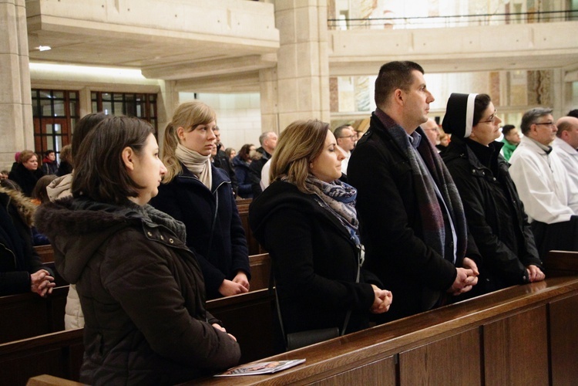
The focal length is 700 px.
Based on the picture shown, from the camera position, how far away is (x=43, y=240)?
18.1 ft

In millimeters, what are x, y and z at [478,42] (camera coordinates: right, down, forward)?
(4529, -3606, 16812)

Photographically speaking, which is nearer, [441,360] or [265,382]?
[265,382]

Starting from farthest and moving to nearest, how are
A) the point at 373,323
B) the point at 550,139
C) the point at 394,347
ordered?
the point at 550,139 > the point at 373,323 > the point at 394,347

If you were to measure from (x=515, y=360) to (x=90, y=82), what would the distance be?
1505 cm

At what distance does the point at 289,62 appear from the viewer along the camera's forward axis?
15555 mm

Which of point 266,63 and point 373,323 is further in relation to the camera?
point 266,63

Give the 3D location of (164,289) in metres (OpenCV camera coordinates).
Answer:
(-0.34, 0.26, 1.89)

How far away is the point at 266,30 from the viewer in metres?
14.8

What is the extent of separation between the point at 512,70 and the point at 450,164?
54.0 ft

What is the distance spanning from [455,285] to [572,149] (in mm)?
2932

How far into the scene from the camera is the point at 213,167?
3.64m

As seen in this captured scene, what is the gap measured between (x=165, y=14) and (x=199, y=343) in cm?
1130

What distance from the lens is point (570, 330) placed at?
3.26 meters

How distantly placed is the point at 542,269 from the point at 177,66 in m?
13.7

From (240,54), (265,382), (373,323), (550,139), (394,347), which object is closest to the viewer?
(265,382)

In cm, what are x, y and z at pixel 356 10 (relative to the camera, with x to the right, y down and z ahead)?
(181, -488, 1881)

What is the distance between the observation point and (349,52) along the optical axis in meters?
16.6

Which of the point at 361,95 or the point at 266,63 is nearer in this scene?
the point at 266,63

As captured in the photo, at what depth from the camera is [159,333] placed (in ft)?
6.16

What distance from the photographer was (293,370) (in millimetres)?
2059

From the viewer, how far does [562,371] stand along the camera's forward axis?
3.21 meters

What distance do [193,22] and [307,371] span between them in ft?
38.3
